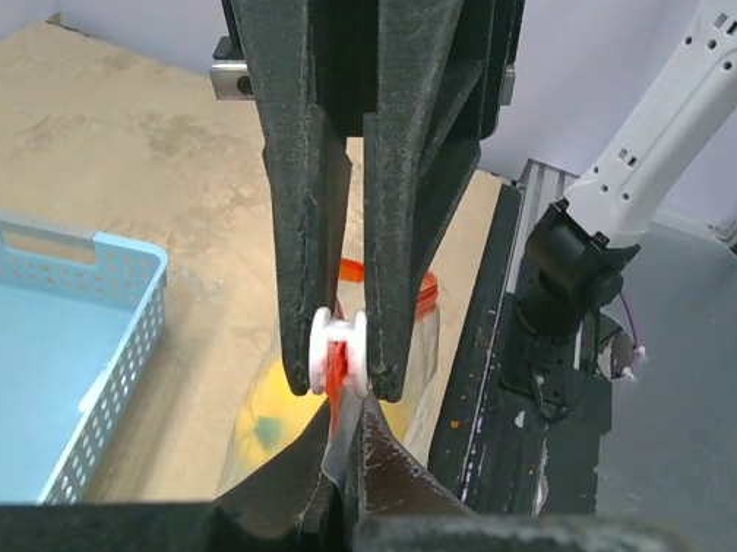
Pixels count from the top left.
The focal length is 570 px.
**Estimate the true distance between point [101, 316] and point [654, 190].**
approximately 47.8 cm

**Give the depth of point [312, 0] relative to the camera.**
approximately 9.7 cm

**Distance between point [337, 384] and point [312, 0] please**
approximately 6.5 cm

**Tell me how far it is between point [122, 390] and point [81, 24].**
approximately 69.8 cm

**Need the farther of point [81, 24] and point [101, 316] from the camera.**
point [81, 24]

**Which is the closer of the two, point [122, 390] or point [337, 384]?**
point [337, 384]

